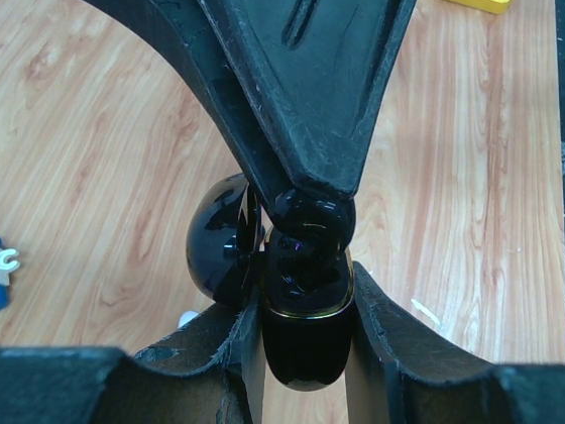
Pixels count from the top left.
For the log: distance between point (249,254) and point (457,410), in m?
Approximately 0.060m.
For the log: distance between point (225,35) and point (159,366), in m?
Approximately 0.070m.
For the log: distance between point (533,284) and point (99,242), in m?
Approximately 0.373m.
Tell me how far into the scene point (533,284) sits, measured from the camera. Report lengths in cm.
Approximately 34.6cm.
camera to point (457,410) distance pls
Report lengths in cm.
Approximately 4.6cm.
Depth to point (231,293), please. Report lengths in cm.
Approximately 9.7cm.
